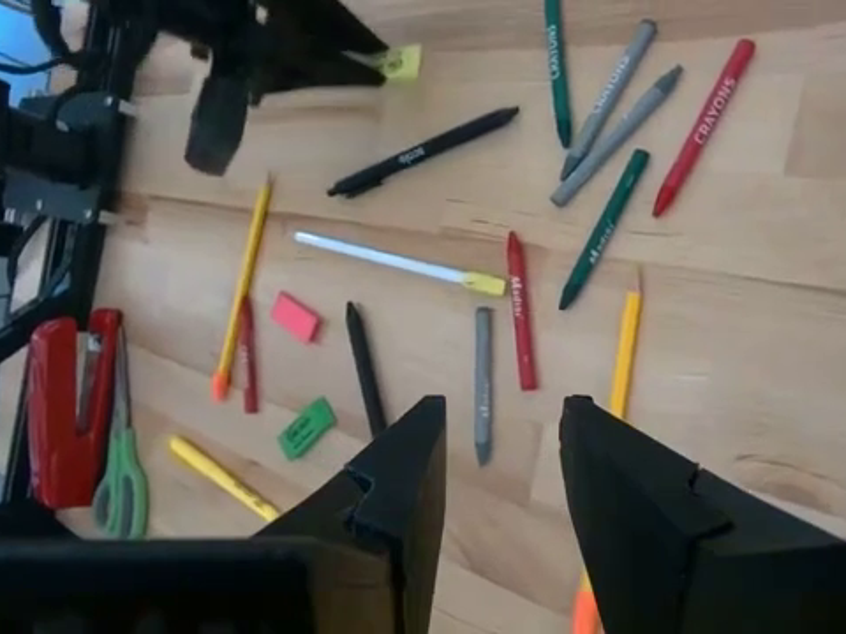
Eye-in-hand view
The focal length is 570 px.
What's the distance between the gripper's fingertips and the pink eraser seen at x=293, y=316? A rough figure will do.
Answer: Around 32 centimeters to the pink eraser seen at x=293, y=316.
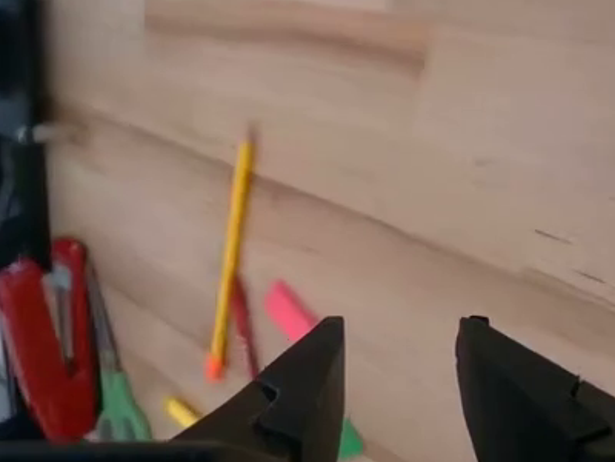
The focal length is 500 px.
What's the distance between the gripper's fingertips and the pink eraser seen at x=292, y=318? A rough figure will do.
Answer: Around 19 centimeters to the pink eraser seen at x=292, y=318.
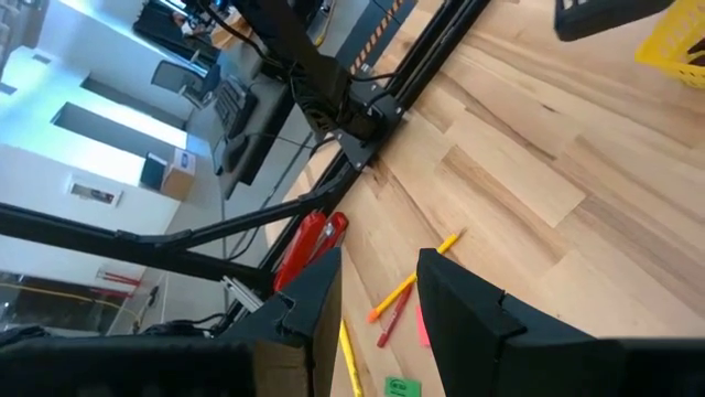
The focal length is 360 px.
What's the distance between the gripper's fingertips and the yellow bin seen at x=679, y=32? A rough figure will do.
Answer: Around 33 centimeters to the yellow bin seen at x=679, y=32.
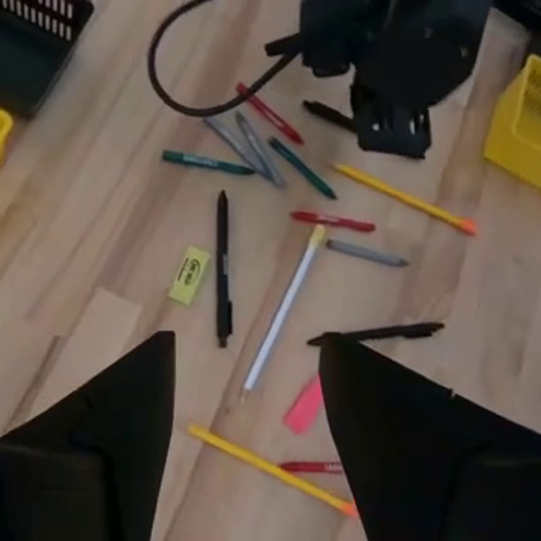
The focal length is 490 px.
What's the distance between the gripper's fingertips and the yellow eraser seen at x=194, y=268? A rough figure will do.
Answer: Around 32 centimeters to the yellow eraser seen at x=194, y=268.
